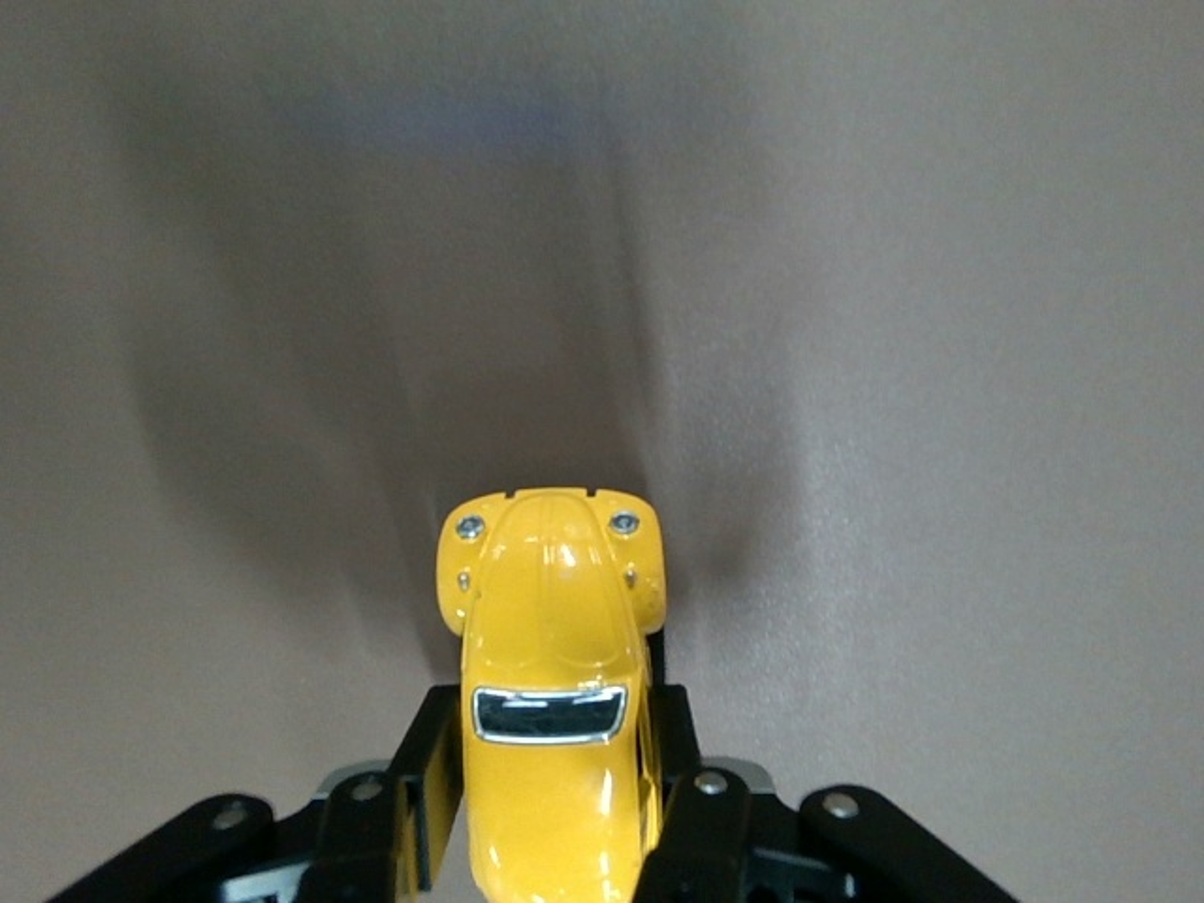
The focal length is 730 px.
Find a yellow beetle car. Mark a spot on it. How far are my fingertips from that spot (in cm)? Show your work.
Where the fingertips would meet: at (558, 719), depth ≈ 16.4 cm
Yellow beetle car: at (550, 578), depth ≈ 13.8 cm
Ahead = object depth − fingertip depth = 13.8 − 16.4 = -2.6 cm
Right of the fingertips ≈ 0.0 cm
Down from the fingertips ≈ -3.6 cm
Total distance = √(ahead² + right² + down²) = √((-2.6)² + 0.0² + (-3.6)²) = 4.4 cm
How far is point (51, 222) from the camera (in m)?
0.144
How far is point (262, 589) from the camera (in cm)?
16.2
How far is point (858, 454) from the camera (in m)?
0.150
